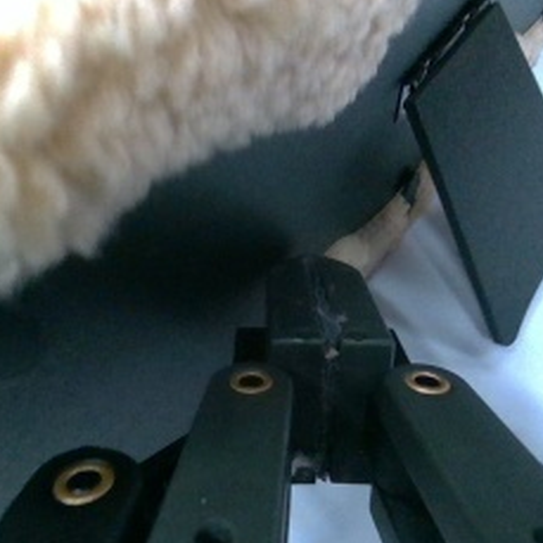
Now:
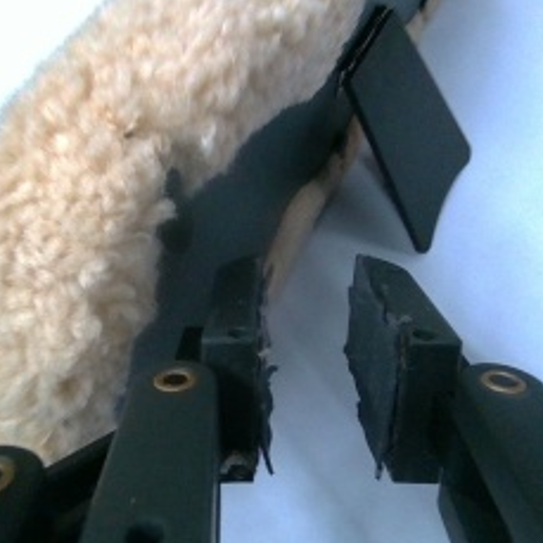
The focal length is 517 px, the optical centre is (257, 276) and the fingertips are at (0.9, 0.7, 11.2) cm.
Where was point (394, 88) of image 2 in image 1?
[485, 118]
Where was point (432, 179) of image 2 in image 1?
[529, 248]
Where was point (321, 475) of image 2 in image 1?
out of view
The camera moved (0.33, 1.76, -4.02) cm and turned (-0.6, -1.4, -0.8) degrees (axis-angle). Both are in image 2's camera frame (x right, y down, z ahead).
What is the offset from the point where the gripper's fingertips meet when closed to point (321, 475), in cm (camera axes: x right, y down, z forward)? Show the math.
In image 1: out of view, so can't triangulate
Estimated depth: about 15.3 cm
Right of the camera = (x - centre x) * depth / focal length = (321 - 257) * 15.3 / 517 = 1.9 cm
Down from the camera = (y - centre y) * depth / focal length = (475 - 276) * 15.3 / 517 = 5.9 cm
Offset = (right, down, depth) - fingertips = (1.9, 5.9, 15.3) - (0.9, 0.7, 11.2) = (1.0, 5.2, 4.1) cm
Between the fingers? no
